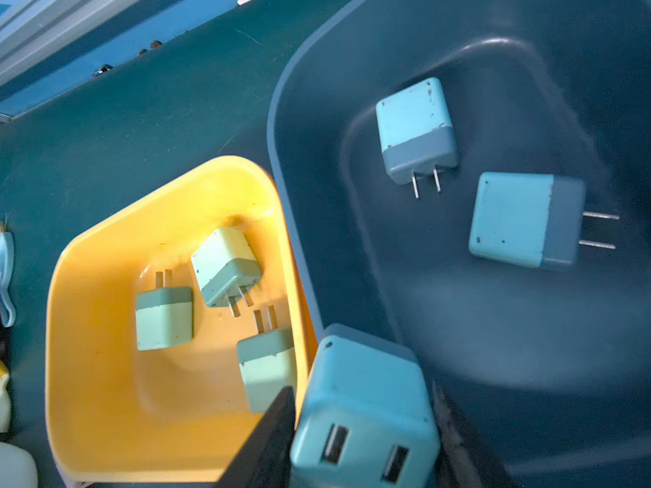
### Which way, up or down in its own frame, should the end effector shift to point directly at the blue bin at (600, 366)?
Shift down.

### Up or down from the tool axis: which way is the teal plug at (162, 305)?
It's down.

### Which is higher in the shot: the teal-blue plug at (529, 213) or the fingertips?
In the shot, the teal-blue plug at (529, 213) appears higher than the fingertips.

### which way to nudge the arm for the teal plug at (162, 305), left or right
Should be left.

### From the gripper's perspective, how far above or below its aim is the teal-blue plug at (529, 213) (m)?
A correction of 0.039 m up.

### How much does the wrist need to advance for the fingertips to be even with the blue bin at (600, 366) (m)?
Approximately 0.039 m.

